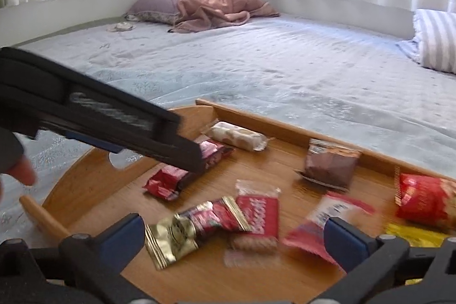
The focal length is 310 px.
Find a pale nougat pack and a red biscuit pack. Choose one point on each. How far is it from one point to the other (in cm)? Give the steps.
Pale nougat pack: at (236, 134), depth ≈ 32.8 cm
Red biscuit pack: at (258, 217), depth ≈ 23.0 cm
Offset across the image ≈ 6.7 cm
Depth offset = 32.8 - 23.0 = 9.8 cm
Total distance = sqrt(offset across the image^2 + depth offset^2) = sqrt(6.7^2 + 9.8^2) = 11.9 cm
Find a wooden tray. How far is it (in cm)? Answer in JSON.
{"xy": [272, 126], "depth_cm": 34.8}
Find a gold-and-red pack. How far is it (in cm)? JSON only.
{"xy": [193, 227], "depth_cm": 21.1}
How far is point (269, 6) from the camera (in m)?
1.48
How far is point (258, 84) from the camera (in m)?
0.53
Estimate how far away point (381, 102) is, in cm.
51.0
